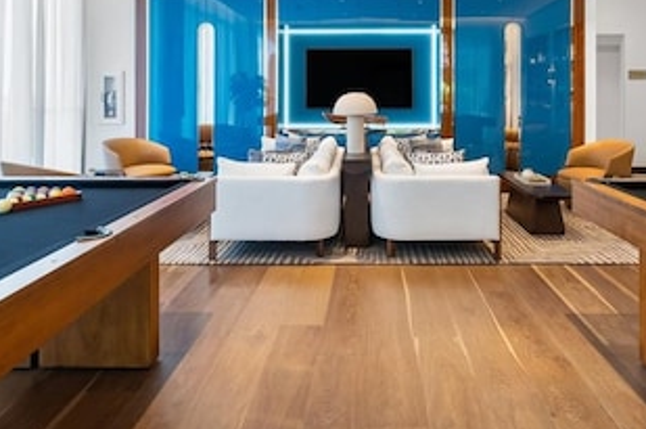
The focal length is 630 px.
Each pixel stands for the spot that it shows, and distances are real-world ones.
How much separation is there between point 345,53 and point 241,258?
4007 millimetres

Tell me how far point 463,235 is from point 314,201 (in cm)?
118

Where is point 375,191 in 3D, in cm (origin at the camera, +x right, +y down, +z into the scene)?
(43, -20, 510)

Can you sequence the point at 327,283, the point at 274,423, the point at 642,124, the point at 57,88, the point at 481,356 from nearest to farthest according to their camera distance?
the point at 274,423, the point at 481,356, the point at 327,283, the point at 57,88, the point at 642,124

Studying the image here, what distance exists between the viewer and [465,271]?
182 inches

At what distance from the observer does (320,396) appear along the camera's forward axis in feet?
9.01

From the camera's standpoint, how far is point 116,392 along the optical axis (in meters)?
2.88

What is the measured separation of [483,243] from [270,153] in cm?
252

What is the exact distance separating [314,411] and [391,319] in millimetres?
1123

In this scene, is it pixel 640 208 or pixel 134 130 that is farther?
pixel 134 130

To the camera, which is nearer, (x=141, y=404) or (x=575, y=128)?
(x=141, y=404)

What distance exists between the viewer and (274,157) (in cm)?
649

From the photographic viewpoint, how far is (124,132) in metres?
8.44

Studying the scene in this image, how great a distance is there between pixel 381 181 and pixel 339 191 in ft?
1.73

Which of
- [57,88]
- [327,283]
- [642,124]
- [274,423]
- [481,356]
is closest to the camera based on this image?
[274,423]

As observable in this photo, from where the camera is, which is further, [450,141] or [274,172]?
[450,141]

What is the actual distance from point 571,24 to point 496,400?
6.46 m

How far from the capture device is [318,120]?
8410 mm

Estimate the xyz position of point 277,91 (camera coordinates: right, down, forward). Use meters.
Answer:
(-0.59, -1.63, 8.24)

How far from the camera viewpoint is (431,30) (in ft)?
26.1

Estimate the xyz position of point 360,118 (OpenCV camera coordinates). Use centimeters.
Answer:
(36, -90, 582)

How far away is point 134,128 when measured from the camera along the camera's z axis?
8.46 meters

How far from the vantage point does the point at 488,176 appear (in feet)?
16.0
